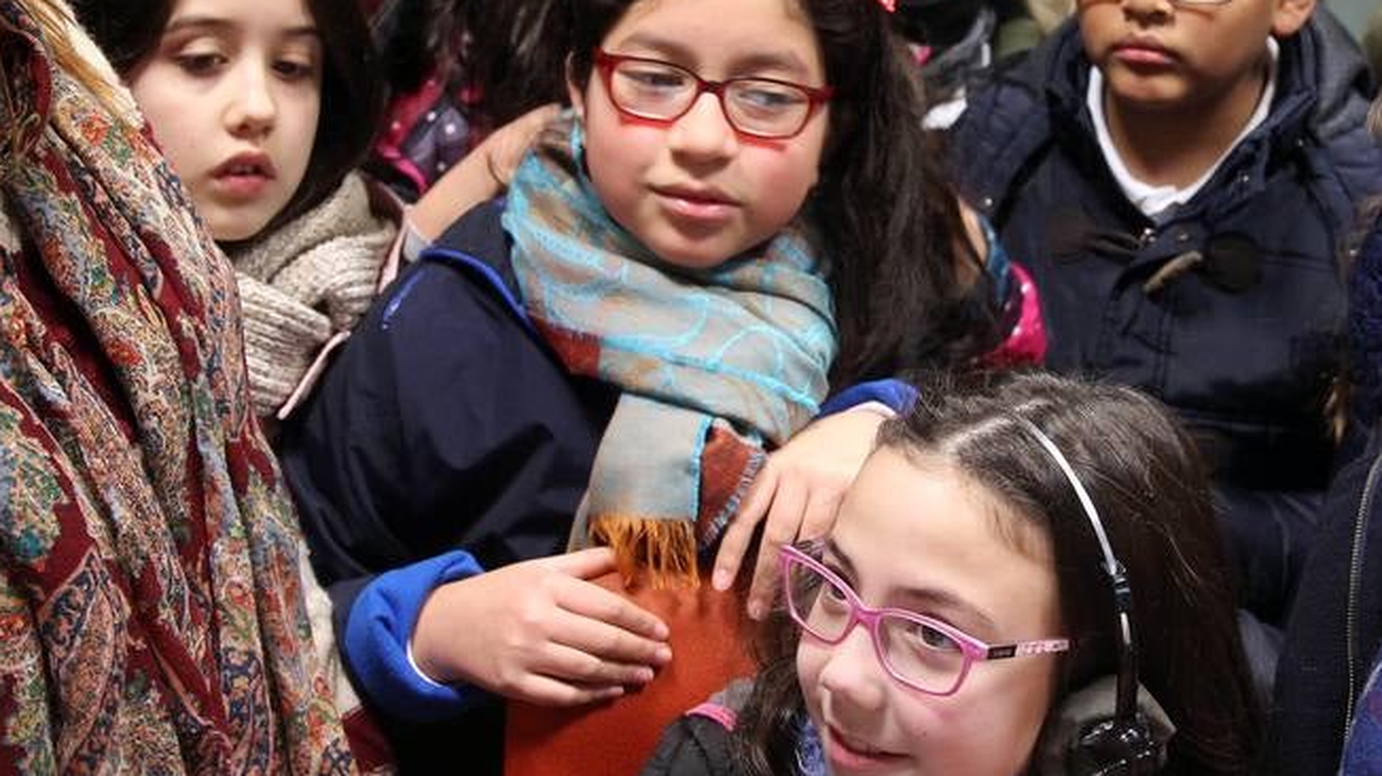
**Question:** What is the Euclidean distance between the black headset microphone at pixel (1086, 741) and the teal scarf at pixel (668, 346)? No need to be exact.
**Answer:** 1ft

